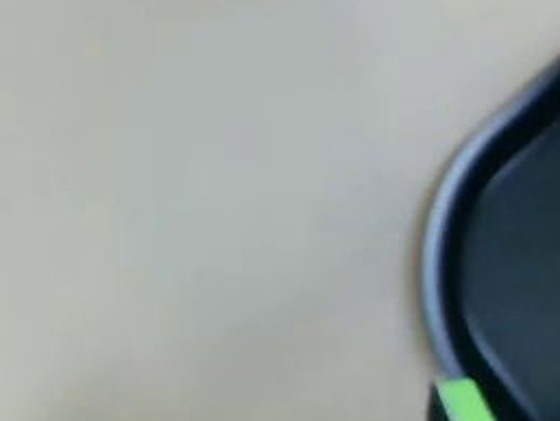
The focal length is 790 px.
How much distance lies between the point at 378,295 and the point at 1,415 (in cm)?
12.9

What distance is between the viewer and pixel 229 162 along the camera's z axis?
25.3cm

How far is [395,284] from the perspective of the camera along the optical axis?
24.8 centimetres

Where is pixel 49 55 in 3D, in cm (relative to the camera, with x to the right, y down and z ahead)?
(-7.8, -5.3, 25.9)

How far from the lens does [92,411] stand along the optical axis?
247 millimetres

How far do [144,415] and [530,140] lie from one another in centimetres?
15.1

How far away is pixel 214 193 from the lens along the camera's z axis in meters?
0.25

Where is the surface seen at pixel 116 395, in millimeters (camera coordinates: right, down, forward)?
(-51, 60, 248)

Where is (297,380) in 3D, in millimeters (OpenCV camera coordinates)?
(6, 53, 246)

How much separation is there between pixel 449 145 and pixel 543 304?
59 mm

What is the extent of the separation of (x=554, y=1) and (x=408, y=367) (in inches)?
5.11

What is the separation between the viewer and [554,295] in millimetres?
244

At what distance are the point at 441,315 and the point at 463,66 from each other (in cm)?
8.0

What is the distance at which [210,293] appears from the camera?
250 mm

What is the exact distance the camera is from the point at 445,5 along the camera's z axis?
0.26 meters

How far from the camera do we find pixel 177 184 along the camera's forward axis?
25.3 centimetres

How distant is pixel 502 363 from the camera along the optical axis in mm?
241

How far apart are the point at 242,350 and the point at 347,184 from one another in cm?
6.1
